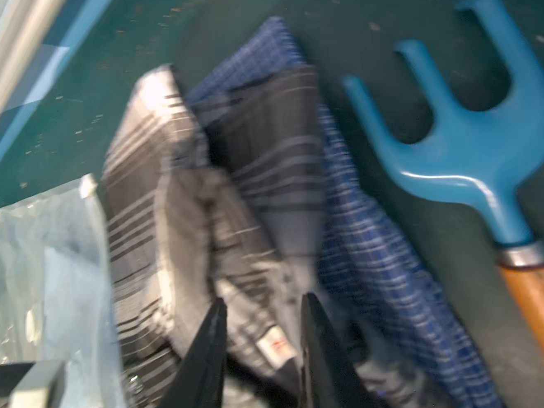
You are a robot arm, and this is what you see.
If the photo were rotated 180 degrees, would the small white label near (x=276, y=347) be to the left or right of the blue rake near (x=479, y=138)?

right

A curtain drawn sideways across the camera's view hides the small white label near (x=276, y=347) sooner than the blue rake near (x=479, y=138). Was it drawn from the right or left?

left

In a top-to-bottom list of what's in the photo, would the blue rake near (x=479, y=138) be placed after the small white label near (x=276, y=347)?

no

